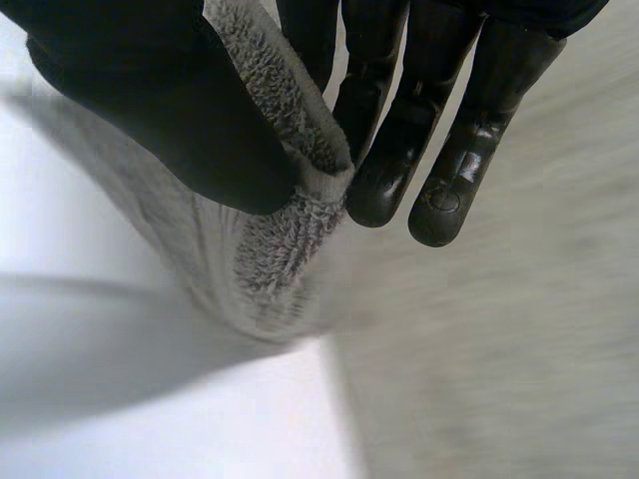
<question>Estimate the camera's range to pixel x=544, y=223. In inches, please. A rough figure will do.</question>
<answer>Maybe 21 in.</answer>
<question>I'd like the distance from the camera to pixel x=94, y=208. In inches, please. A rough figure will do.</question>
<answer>Maybe 13 in.</answer>
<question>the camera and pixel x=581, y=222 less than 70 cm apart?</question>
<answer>yes</answer>
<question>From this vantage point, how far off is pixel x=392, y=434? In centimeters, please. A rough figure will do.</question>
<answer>Somewhere near 57 cm.</answer>
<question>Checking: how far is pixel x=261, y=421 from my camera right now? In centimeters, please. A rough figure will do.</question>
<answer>Roughly 42 cm from the viewpoint.</answer>
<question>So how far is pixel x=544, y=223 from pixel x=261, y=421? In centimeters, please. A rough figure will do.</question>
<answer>44 cm</answer>
